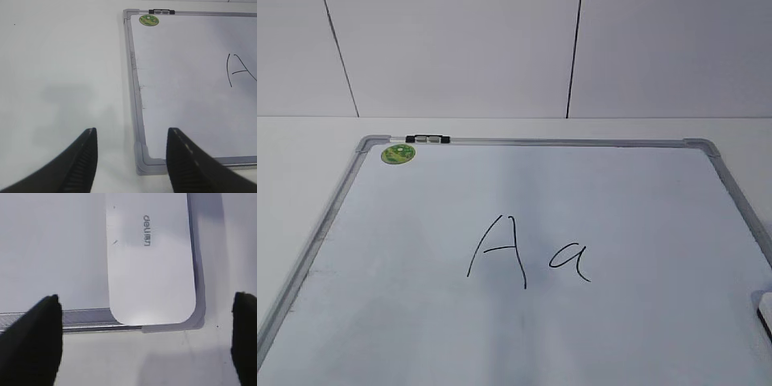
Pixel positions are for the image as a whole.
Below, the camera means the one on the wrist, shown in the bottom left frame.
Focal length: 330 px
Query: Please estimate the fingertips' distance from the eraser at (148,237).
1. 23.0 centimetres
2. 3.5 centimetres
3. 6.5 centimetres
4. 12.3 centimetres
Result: 4. 12.3 centimetres
